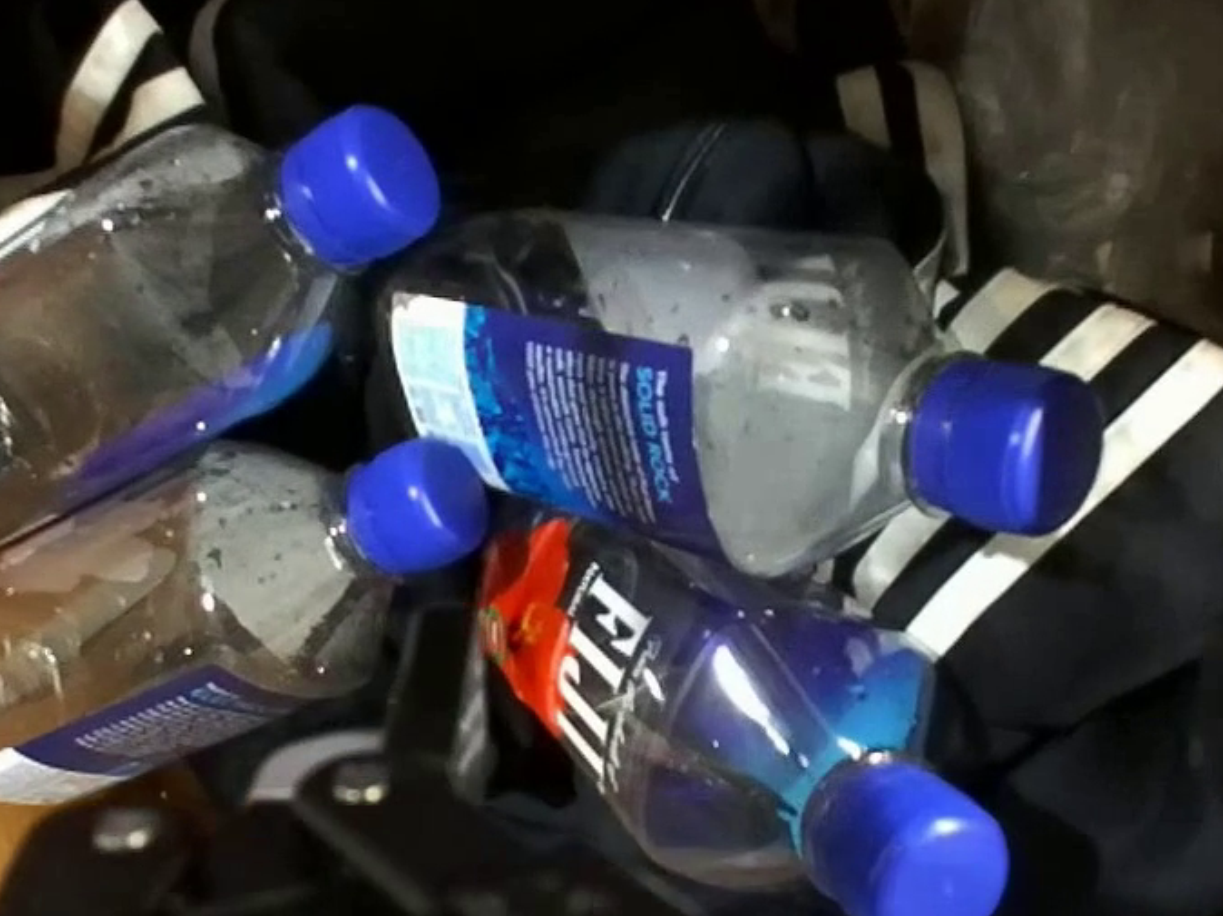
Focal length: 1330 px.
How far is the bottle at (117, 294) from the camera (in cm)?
29.4
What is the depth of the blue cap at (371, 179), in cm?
29.1
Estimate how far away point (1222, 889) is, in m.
0.284
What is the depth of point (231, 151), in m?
0.307
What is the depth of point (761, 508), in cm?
26.3
